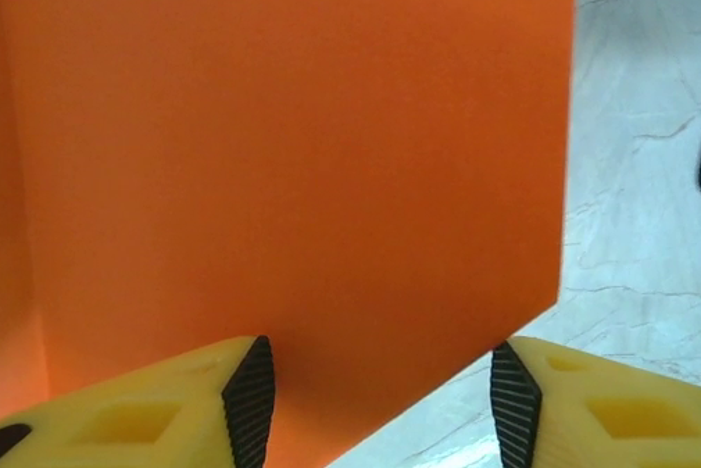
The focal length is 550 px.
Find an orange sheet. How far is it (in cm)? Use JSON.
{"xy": [288, 35], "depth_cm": 9.9}
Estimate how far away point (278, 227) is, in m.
0.10
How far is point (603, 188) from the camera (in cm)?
17.0
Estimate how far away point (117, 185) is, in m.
0.10
